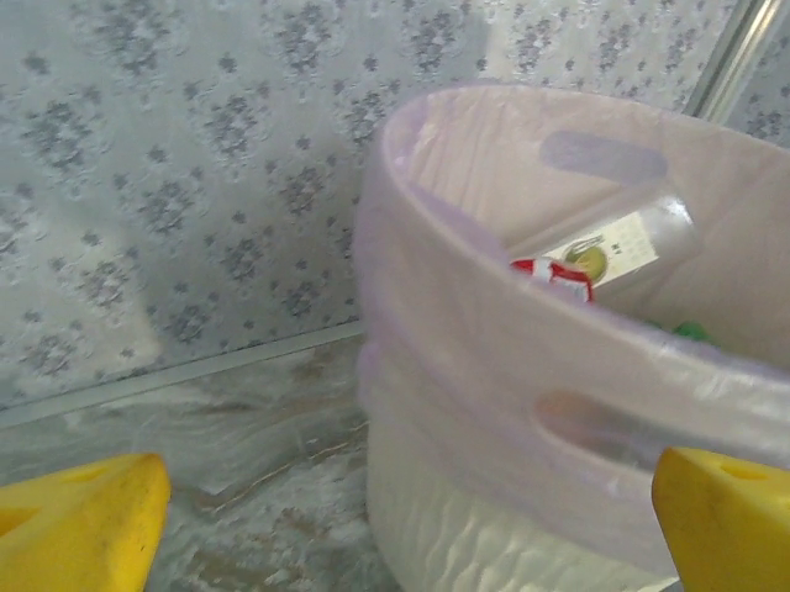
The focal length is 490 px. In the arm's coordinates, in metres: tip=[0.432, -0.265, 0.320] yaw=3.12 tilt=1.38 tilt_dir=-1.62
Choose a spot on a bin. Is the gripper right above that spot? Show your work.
Bin: pixel (494, 408)
Going straight down, the gripper lands: below the image
Error right in the image ≈ 0.039 m
Error up in the image ≈ 0.064 m
Image right, in the arm's axes = (cos(yaw), sin(yaw)) = (cos(3.12), sin(3.12)) = (-1.000, 0.022)
Image up, in the arm's axes = (-sin(yaw), cos(yaw)) = (-0.022, -1.000)
Move = error right × image right + error up × image up = 0.039 × (-1.000, 0.022) + 0.064 × (-0.022, -1.000) = (-0.040, -0.063) m
Target = tip + move = (0.432, -0.265) + (-0.040, -0.063) = (0.392, -0.328) m
Length of the move = √((-0.040)² + (-0.063)²) = 0.075 m
Lined up (within 0.02 m)? 0.075 ≥ 0.02, so no
